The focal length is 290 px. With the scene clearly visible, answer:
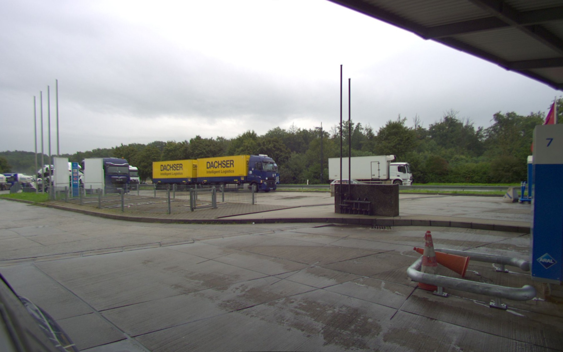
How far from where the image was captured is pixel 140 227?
9.44 meters

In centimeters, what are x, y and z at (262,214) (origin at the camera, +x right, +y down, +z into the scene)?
(-52, 141, 1070)

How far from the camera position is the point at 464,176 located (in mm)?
39072

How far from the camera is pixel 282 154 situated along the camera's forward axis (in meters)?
54.4

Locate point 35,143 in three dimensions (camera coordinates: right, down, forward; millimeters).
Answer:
(-24704, -3159, 29942)

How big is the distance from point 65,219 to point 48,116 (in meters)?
20.8

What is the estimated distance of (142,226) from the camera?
30.9 feet

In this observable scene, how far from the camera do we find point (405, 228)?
8335mm

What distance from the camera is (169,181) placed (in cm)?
3871

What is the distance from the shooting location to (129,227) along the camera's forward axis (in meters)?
9.33

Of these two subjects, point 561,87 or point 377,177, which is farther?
point 377,177

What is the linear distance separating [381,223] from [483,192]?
18.1 meters

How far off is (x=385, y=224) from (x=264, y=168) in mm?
23859

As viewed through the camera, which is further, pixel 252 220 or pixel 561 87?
pixel 561 87

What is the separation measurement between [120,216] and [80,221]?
1.42 metres

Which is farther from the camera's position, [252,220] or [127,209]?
[127,209]

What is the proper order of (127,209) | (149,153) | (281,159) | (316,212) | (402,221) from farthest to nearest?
(149,153)
(281,159)
(127,209)
(316,212)
(402,221)

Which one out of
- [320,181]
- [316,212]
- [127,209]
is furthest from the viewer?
[320,181]

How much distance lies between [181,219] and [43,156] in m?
27.1

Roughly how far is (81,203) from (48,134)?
16380mm

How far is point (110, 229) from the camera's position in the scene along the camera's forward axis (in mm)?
9082

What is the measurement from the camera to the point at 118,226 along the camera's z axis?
9604mm

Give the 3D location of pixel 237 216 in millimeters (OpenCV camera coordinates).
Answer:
(-1377, 1407, 10267)
